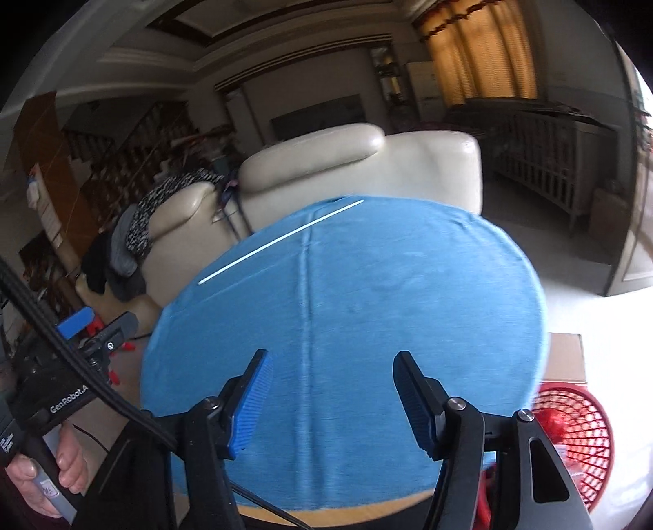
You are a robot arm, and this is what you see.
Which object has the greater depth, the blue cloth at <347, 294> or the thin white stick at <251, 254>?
thin white stick
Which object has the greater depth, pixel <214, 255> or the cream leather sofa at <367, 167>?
pixel <214, 255>
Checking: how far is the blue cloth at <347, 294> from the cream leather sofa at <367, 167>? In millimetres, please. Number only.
551
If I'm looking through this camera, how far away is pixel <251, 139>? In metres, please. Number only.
4.041
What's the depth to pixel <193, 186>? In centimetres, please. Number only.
91.2
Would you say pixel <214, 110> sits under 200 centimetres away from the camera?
No
